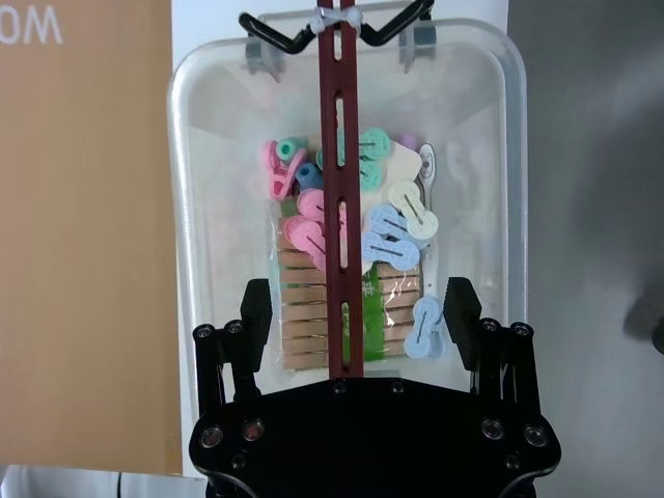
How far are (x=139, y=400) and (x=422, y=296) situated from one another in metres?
0.343

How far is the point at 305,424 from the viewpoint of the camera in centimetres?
11.1

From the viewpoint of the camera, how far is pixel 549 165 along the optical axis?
1013 mm

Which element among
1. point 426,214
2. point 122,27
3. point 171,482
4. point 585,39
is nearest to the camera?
point 426,214

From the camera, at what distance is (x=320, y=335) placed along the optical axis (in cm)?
34.1

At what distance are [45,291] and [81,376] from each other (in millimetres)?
105

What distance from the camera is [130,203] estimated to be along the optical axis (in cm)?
43.4

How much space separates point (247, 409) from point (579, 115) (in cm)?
113.3

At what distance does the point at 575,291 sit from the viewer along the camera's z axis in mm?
1063

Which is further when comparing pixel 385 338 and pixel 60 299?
pixel 60 299

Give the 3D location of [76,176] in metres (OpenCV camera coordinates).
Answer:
(-0.275, -0.079, 0.437)

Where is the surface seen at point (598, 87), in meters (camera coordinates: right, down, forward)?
(0.639, -0.386, 0.960)

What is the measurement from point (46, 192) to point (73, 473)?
0.457 m

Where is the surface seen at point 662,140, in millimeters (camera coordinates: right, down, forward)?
(793, -260, 962)

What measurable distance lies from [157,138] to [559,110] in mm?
956

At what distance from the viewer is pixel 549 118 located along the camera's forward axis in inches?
38.99

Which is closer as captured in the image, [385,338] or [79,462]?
[385,338]

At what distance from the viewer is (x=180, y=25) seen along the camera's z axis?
15.14 inches

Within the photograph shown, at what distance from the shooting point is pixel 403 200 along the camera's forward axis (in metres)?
0.322

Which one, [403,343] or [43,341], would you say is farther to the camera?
[43,341]

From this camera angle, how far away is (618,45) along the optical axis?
93.0 centimetres

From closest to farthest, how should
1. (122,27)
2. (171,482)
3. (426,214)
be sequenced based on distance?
(426,214) < (122,27) < (171,482)

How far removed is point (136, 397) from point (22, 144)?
1.005ft
